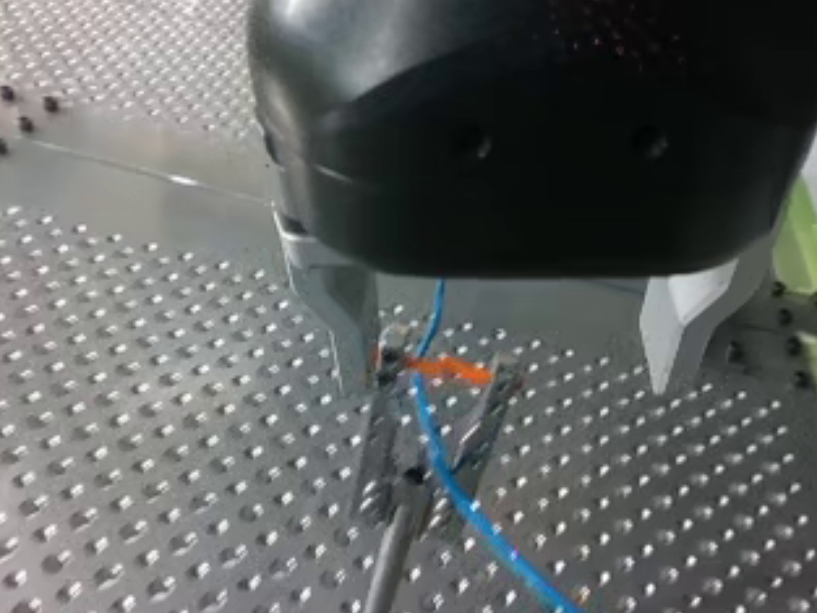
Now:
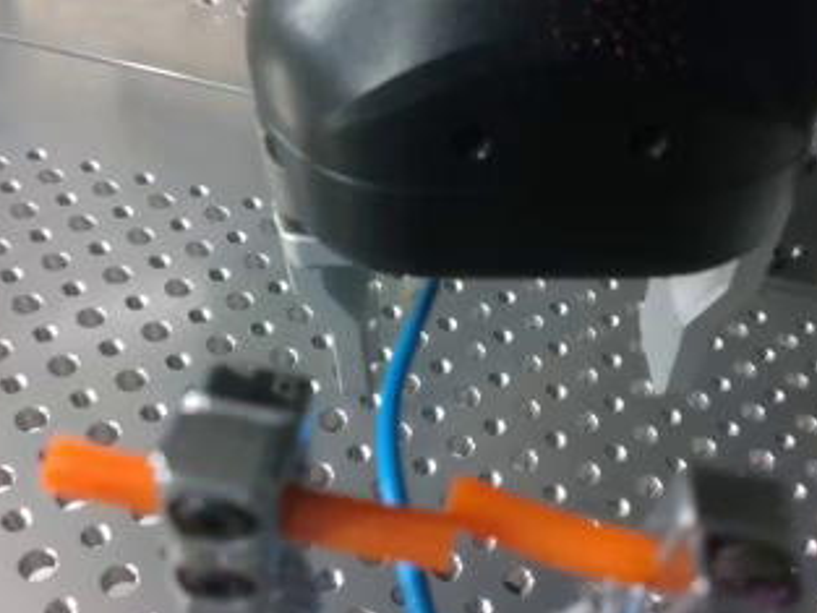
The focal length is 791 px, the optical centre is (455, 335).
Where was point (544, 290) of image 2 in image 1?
[520, 355]
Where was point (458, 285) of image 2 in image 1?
[461, 349]
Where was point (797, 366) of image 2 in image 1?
[694, 412]
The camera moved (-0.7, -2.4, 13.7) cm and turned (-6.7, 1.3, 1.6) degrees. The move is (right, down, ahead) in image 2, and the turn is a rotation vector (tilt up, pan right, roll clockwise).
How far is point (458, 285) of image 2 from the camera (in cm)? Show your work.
In image 1: (461, 349)
Lens distortion: small
With the camera's turn undone = (461, 349) rotated by (6.7, -1.3, -1.6) degrees = (442, 256)
Disparity in y = 256 − 285 = -29 px
Pixels from centre = 256 − 335 = -79 px
Depth = (focal length × move down − pixels from centre × move ahead) / disparity = (791 × (-2.4) − (-79) × 13.7) / (-29) = (-1898.4 − (-1082.3)) / (-29) = -816.1 / (-29) = 28.1 cm
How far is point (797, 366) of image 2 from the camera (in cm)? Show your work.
In image 1: (694, 412)
Lens distortion: small
With the camera's turn undone = (694, 412) rotated by (6.7, -1.3, -1.6) degrees = (674, 313)
Disparity in x = 674 − 797 = -123 px
Pixels from centre = 674 − 455 = 219 px
Depth = (focal length × move right − pixels from centre × move ahead) / disparity = (791 × (-0.7) − 219 × 13.7) / (-123) = (-553.7 − 3000.3) / (-123) = -3554 / (-123) = 28.9 cm
